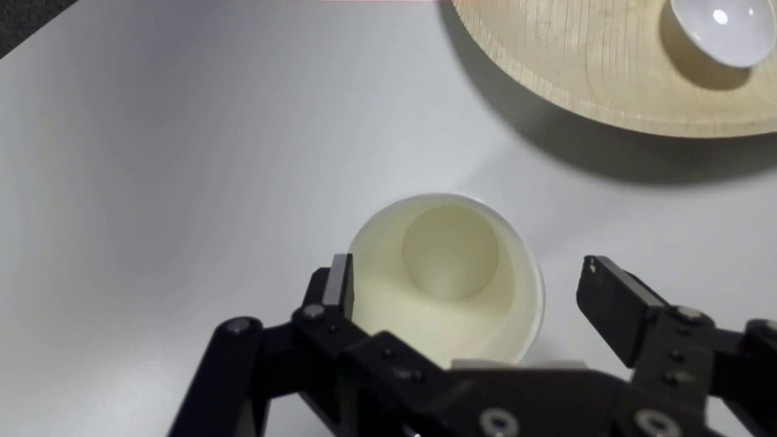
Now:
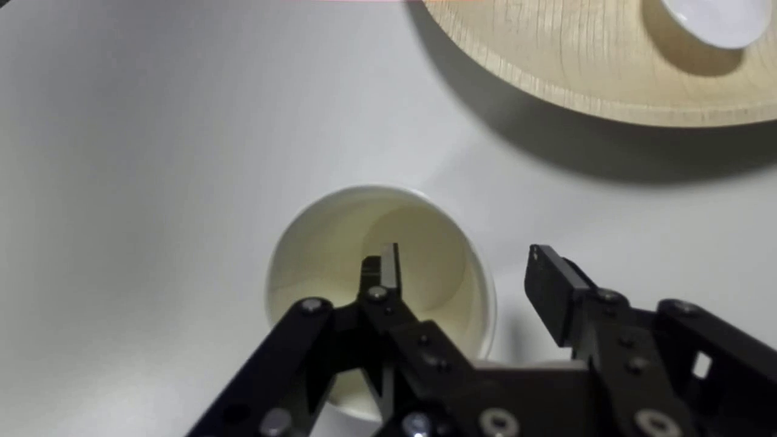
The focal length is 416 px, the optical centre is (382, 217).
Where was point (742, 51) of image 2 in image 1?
[749, 69]
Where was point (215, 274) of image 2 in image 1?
[262, 268]
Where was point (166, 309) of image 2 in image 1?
[215, 300]
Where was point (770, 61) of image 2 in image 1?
[774, 77]
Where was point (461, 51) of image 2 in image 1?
[492, 63]
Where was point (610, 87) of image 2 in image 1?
[631, 100]
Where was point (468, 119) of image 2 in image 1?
[499, 126]
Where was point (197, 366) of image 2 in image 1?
hidden
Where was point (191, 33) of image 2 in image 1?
[237, 45]
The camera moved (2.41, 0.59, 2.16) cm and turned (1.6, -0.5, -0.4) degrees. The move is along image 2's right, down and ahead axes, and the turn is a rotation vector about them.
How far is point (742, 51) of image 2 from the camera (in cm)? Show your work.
Match in image 1: (749, 69)
Lens distortion: small
Corrected for the turn = (749, 69) rotated by (-1.6, 0.5, 0.4) degrees = (753, 83)
Parallax in y = 83 - 51 = 32 px
Pixels from centre = 83 - 217 = -134 px
Depth = (focal length · move down - pixels from centre · move ahead) / parallax = (416 · 0.59 - (-134) · 2.16) / 32 = (245.44 - (-289.44)) / 32 = 534.88 / 32 = 16.7 cm
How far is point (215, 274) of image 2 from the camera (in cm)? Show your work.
Match in image 1: (262, 268)
Lens distortion: small
Corrected for the turn = (262, 268) rotated by (-1.6, 0.5, 0.4) degrees = (265, 279)
Parallax in x = 265 - 215 = 50 px
Pixels from centre = 265 - 382 = -117 px
Depth = (focal length · move right - pixels from centre · move ahead) / parallax = (416 · 2.41 - (-117) · 2.16) / 50 = (1002.56 - (-252.72)) / 50 = 1255.28 / 50 = 25.1 cm
